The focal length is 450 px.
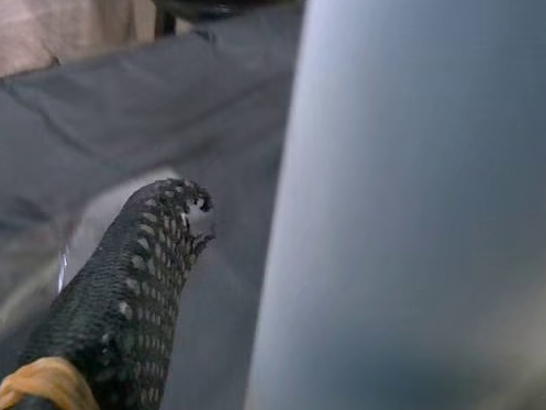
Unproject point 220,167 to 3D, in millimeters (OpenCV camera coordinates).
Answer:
(-43, -31, 364)

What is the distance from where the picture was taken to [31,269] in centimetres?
26.7

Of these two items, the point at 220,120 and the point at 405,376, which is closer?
the point at 405,376

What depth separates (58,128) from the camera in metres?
0.382

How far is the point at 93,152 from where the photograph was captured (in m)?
0.362

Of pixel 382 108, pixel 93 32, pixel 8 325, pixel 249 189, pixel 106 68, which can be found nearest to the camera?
pixel 382 108

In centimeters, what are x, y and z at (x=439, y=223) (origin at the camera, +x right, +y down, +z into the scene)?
(2.0, 0.2, 5.4)

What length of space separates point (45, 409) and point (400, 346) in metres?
0.052

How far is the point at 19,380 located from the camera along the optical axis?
6.5cm

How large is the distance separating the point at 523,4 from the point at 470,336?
0.043 meters

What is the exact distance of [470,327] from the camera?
0.202 ft

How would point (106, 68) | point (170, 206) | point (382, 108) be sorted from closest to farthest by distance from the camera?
point (382, 108) < point (170, 206) < point (106, 68)

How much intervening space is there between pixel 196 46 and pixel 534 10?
0.551 m

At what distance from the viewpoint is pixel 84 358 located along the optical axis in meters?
0.066

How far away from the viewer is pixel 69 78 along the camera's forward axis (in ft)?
1.478

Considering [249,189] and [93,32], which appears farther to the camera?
[93,32]

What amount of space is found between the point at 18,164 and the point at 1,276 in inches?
4.50

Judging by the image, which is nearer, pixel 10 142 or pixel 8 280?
pixel 8 280

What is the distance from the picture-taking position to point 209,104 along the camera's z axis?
439 millimetres

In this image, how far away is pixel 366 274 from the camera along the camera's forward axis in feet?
0.203

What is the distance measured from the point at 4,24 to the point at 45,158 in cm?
57.8

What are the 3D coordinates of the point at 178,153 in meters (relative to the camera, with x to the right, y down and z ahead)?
(-0.080, -0.044, 0.373)

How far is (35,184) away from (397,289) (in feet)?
1.077
